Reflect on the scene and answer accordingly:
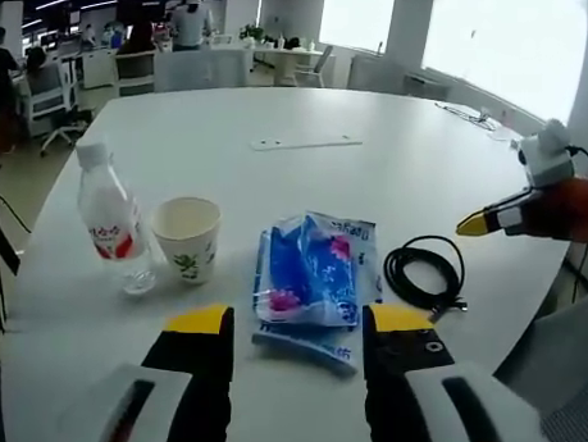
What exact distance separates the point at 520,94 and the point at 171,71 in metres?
2.735

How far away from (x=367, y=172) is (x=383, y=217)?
152 millimetres

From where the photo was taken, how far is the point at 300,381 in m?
0.220

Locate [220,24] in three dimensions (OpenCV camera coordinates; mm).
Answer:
(-1798, -4609, 5039)

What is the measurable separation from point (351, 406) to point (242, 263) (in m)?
0.206

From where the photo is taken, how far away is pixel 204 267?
10.88 inches

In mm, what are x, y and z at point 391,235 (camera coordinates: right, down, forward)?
(149, 24, 397)

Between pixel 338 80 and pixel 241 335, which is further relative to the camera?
pixel 338 80

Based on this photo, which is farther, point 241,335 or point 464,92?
point 464,92

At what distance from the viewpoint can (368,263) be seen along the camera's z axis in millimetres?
335

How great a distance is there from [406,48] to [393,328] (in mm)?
3464

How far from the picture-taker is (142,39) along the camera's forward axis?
5.636 feet

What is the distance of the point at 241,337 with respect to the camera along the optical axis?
24.9 centimetres

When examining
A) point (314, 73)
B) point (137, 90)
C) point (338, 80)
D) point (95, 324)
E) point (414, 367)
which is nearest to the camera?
point (414, 367)

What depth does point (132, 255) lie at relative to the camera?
22.7 centimetres

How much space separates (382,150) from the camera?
0.656 m

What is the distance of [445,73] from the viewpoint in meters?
2.261

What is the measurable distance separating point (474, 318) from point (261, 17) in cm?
790.6

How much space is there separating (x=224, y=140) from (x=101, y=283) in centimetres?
43.1

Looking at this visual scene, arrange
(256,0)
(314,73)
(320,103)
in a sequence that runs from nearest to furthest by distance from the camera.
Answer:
(320,103) → (314,73) → (256,0)

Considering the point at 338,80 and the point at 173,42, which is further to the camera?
the point at 338,80

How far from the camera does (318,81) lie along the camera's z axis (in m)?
2.892

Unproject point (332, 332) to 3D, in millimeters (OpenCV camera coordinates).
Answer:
(38, 113, 254)
